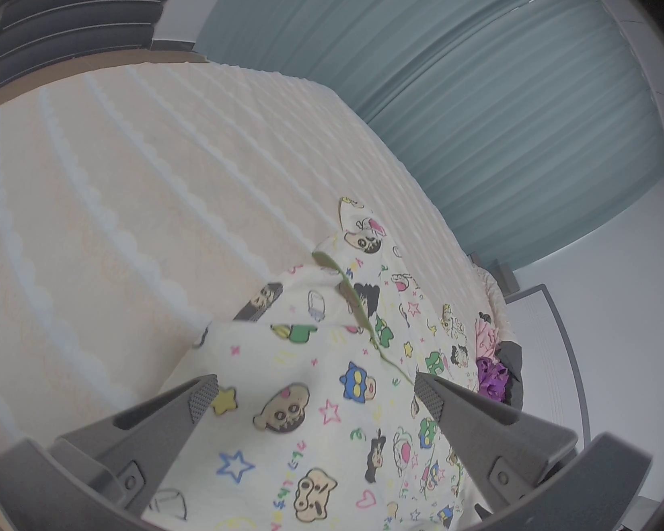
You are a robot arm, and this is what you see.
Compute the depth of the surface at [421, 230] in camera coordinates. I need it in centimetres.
Approx. 66.5 centimetres.
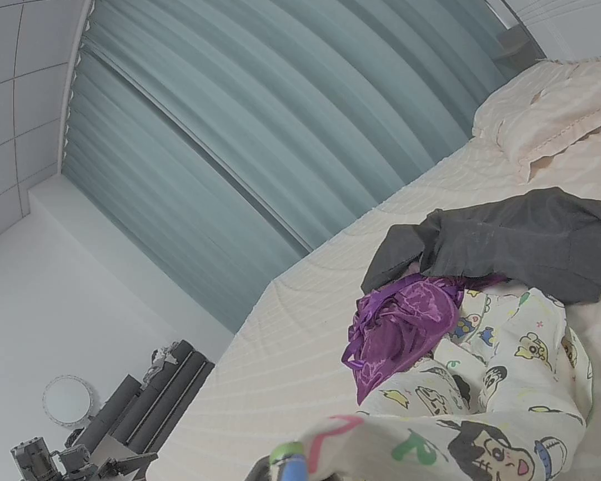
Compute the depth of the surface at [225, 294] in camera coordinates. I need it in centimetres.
Approx. 271.4 centimetres.
